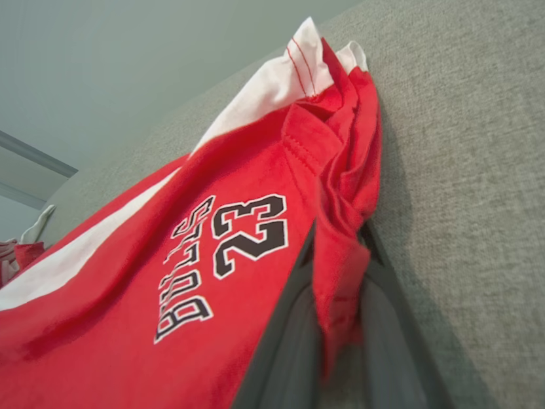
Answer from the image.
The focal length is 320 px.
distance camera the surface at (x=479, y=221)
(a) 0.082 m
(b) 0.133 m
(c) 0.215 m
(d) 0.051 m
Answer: (a)
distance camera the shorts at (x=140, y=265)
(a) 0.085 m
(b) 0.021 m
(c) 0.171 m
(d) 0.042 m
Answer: (c)
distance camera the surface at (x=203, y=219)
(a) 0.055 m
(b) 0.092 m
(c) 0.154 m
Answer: (c)
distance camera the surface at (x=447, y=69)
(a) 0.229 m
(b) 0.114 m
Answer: (b)
